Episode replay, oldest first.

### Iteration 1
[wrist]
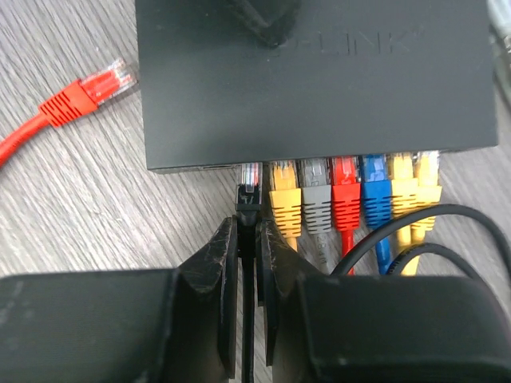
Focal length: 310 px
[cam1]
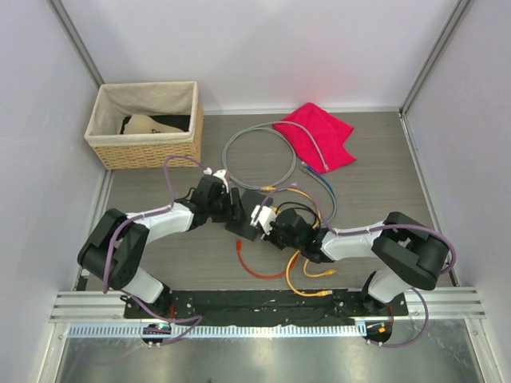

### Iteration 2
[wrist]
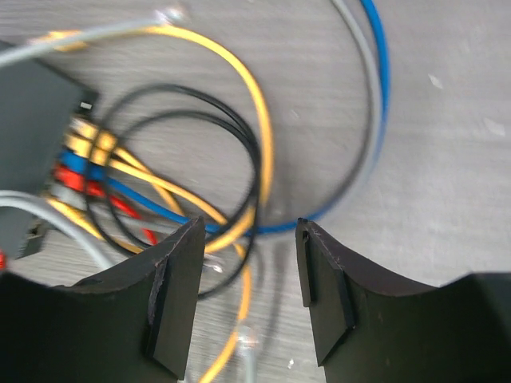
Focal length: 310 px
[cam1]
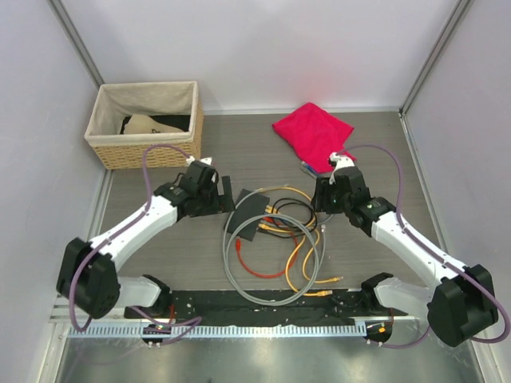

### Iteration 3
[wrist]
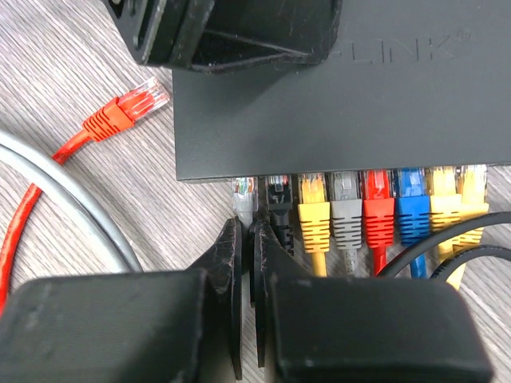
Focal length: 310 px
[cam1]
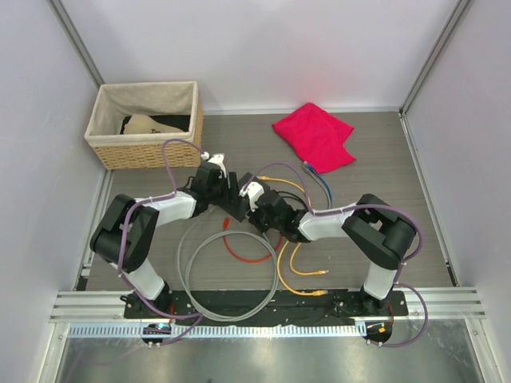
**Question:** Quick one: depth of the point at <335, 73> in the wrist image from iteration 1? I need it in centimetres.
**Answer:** Along the camera's viewing axis, the point at <335, 73> in the wrist image from iteration 1 is 13.4cm out.

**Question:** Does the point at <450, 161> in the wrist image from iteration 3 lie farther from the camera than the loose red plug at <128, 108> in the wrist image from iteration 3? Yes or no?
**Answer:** no

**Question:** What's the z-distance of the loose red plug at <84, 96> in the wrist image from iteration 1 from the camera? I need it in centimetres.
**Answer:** From the lens, the loose red plug at <84, 96> in the wrist image from iteration 1 is about 13.6cm away.

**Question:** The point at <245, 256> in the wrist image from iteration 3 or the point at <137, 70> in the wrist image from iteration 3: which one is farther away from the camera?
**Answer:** Of the point at <245, 256> in the wrist image from iteration 3 and the point at <137, 70> in the wrist image from iteration 3, the one with the larger depth is the point at <137, 70> in the wrist image from iteration 3.

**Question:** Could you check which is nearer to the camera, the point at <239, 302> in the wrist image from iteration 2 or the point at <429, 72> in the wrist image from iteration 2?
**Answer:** Of the point at <239, 302> in the wrist image from iteration 2 and the point at <429, 72> in the wrist image from iteration 2, nearest the camera position is the point at <429, 72> in the wrist image from iteration 2.

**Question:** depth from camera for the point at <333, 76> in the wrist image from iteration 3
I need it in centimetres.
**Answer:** From the lens, the point at <333, 76> in the wrist image from iteration 3 is about 12.7cm away.

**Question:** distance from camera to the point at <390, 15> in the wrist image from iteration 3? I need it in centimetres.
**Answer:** The point at <390, 15> in the wrist image from iteration 3 is at a depth of 12.6cm.

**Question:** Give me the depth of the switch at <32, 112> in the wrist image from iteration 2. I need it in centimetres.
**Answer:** The switch at <32, 112> in the wrist image from iteration 2 appears at a camera distance of 24.2cm.

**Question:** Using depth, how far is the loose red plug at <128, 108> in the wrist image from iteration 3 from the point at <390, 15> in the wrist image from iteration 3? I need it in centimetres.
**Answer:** Straight-line distance, the loose red plug at <128, 108> in the wrist image from iteration 3 to the point at <390, 15> in the wrist image from iteration 3: 12.0cm.

